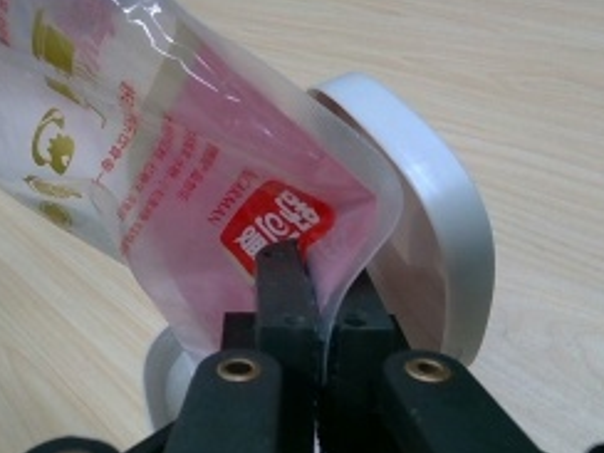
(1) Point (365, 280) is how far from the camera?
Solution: 9.6 centimeters
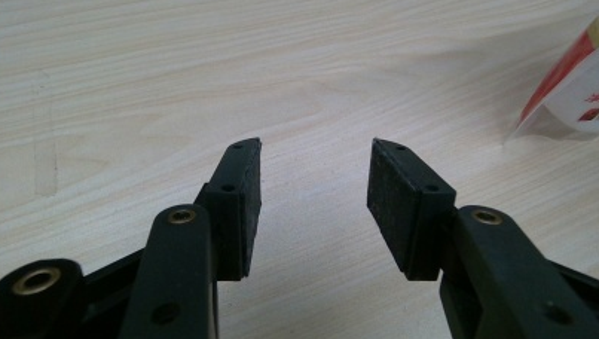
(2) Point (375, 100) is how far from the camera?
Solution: 18.9 centimeters
